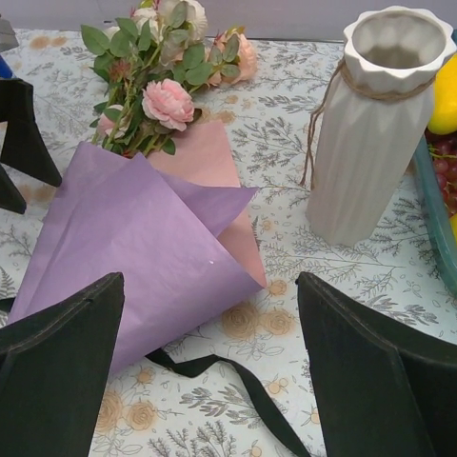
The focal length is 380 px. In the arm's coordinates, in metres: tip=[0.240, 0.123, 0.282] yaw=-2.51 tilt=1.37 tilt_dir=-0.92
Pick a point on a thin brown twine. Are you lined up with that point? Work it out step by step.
Thin brown twine: at (342, 70)
Going straight down, the gripper lands at: (249, 375)
Gap right in the image ≈ 0.088 m
Gap up in the image ≈ 0.176 m
Image right, in the arm's axes = (cos(yaw), sin(yaw)) = (cos(-2.51), sin(-2.51)) = (-0.807, -0.590)
Image up, in the arm's axes = (-sin(yaw), cos(yaw)) = (0.590, -0.807)
Move = gap right · image right + gap up · image up = 0.088 · (-0.807, -0.590) + 0.176 · (0.590, -0.807) = (0.033, -0.194) m
Target = tip + move = (0.240, 0.123) + (0.033, -0.194) = (0.273, -0.071) m
Distance to move = √(0.033² + (-0.194)²) = 0.197 m
Lined up (within 0.02 m)? 0.197 ≥ 0.02, so no
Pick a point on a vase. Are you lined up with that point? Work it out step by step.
Vase: at (397, 47)
Going straight down, the gripper lands at: (249, 375)
Gap right in the image ≈ 0.131 m
Gap up in the image ≈ 0.196 m
Image right, in the arm's axes = (cos(yaw), sin(yaw)) = (cos(-2.51), sin(-2.51)) = (-0.807, -0.590)
Image up, in the arm's axes = (-sin(yaw), cos(yaw)) = (0.590, -0.807)
Move = gap right · image right + gap up · image up = 0.131 · (-0.807, -0.590) + 0.196 · (0.590, -0.807) = (0.010, -0.235) m
Target = tip + move = (0.240, 0.123) + (0.010, -0.235) = (0.250, -0.112) m
Distance to move = √(0.010² + (-0.235)²) = 0.235 m
Lined up (within 0.02 m)? 0.235 ≥ 0.02, so no
